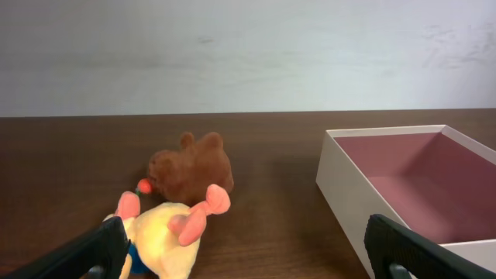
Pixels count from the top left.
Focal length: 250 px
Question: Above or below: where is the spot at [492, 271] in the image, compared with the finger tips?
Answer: Below.

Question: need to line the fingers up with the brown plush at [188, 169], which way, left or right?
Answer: Left.

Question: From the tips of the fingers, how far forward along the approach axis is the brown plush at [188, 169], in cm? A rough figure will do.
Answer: About 20 cm.

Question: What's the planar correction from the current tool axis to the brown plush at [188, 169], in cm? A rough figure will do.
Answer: Left 8 cm, down 10 cm.

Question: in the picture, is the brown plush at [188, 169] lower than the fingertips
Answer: No.

